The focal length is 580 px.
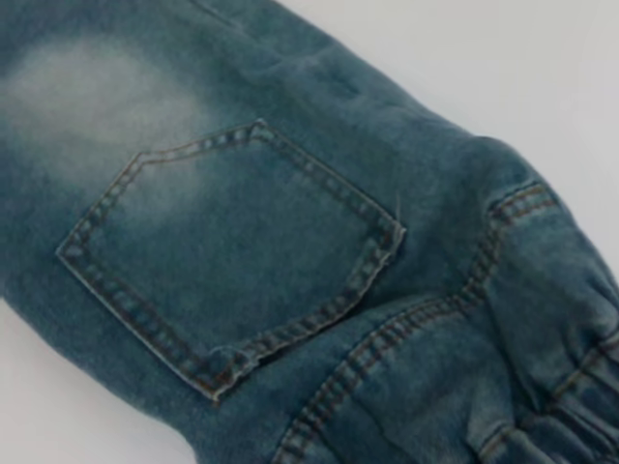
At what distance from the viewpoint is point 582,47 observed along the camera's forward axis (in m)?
0.311

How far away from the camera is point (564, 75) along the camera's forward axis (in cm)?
30.8

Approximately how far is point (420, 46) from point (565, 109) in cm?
8.4

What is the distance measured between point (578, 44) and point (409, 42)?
3.48 inches

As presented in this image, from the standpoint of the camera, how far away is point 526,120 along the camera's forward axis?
305 mm

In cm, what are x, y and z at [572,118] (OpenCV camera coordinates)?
(13.1, -5.9, 30.2)

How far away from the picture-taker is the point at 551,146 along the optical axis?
0.299m

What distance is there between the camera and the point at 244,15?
1.121ft

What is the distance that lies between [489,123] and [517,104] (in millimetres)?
17

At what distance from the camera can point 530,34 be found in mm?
318

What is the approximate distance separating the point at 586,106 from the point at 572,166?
0.035 m

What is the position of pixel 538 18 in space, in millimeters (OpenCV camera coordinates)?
(120, -116, 320)

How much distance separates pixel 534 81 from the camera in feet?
1.017

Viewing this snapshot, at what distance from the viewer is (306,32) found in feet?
1.111
